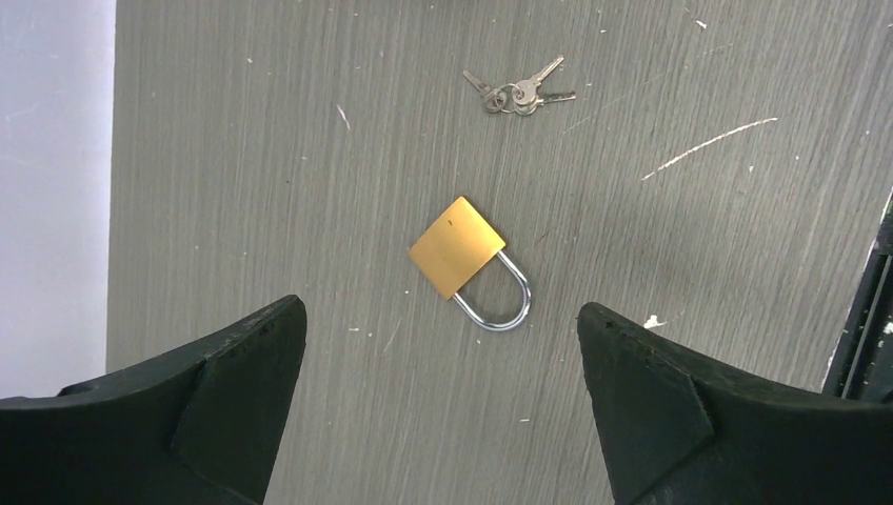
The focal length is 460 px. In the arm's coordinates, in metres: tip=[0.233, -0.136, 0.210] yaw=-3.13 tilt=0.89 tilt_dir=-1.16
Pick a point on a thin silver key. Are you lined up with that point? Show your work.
Thin silver key: at (494, 97)
Spot straight below the gripper: (563, 261)
Error right in the picture ≈ -0.051 m
Error up in the picture ≈ 0.120 m
Picture right, in the arm's axes = (cos(yaw), sin(yaw)) = (cos(-3.13), sin(-3.13)) = (-1.000, -0.012)
Picture up, in the arm's axes = (-sin(yaw), cos(yaw)) = (0.012, -1.000)
Move = error right × picture right + error up × picture up = -0.051 × (-1.000, -0.012) + 0.120 × (0.012, -1.000) = (0.052, -0.119) m
Goal = tip + move = (0.233, -0.136) + (0.052, -0.119) = (0.285, -0.255) m
Length of the move = √(0.052² + (-0.119)²) = 0.130 m
Lined up (within 0.02 m)? 0.130 ≥ 0.02, so no
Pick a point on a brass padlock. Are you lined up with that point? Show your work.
Brass padlock: at (460, 242)
Spot straight below the gripper: (563, 261)
Error right in the picture ≈ -0.072 m
Error up in the picture ≈ 0.014 m
Picture right, in the arm's axes = (cos(yaw), sin(yaw)) = (cos(-3.13), sin(-3.13)) = (-1.000, -0.012)
Picture up, in the arm's axes = (-sin(yaw), cos(yaw)) = (0.012, -1.000)
Move = error right × picture right + error up × picture up = -0.072 × (-1.000, -0.012) + 0.014 × (0.012, -1.000) = (0.072, -0.013) m
Goal = tip + move = (0.233, -0.136) + (0.072, -0.013) = (0.305, -0.149) m
Length of the move = √(0.072² + (-0.013)²) = 0.073 m
Lined up (within 0.02 m)? 0.073 ≥ 0.02, so no
